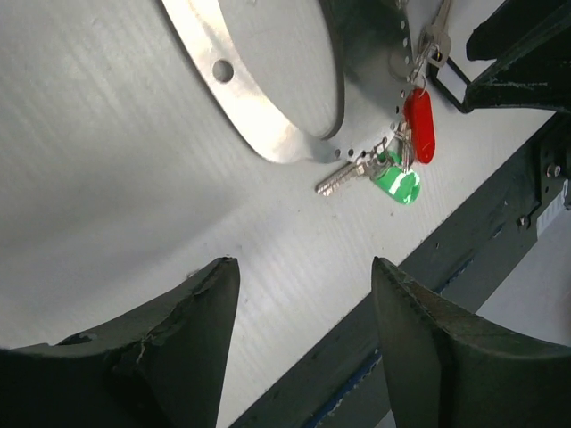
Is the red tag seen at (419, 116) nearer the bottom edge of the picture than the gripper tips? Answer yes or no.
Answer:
No.
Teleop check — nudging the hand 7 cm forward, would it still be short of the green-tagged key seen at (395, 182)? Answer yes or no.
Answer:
Yes.
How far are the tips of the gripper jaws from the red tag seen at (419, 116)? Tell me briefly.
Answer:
Around 14.1 cm, I'd say.
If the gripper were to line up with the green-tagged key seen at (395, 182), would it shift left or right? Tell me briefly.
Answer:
Going by the photo, right.
